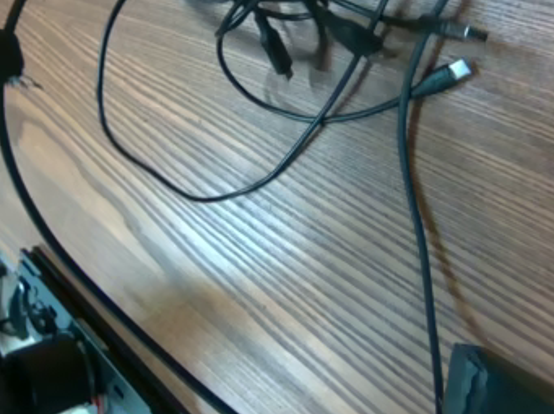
the small plug near (445, 75) position wrt fingertips ... Right by 10.3 cm, up by 1.3 cm and forward by 17.1 cm
